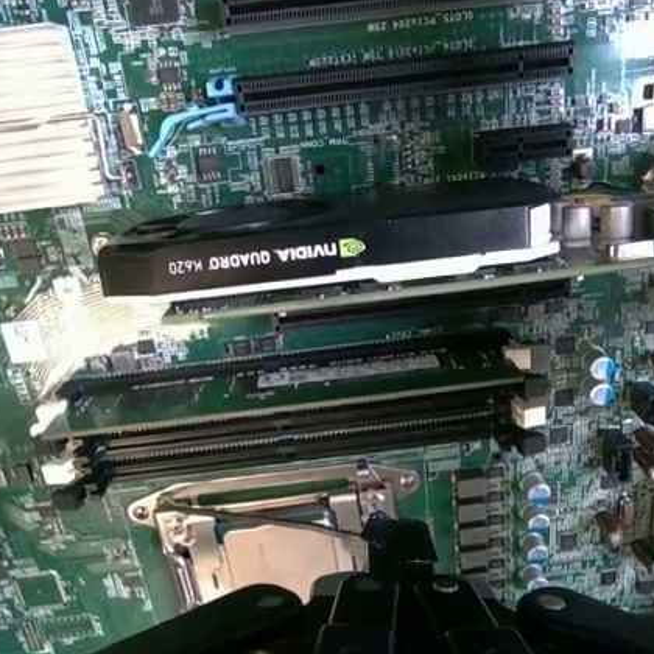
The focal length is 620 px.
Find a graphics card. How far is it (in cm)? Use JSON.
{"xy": [388, 235], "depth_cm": 11.3}
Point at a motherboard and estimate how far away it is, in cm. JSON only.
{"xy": [49, 402], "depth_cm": 18.1}
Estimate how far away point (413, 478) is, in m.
0.215
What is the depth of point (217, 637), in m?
0.091
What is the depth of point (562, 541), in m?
0.229
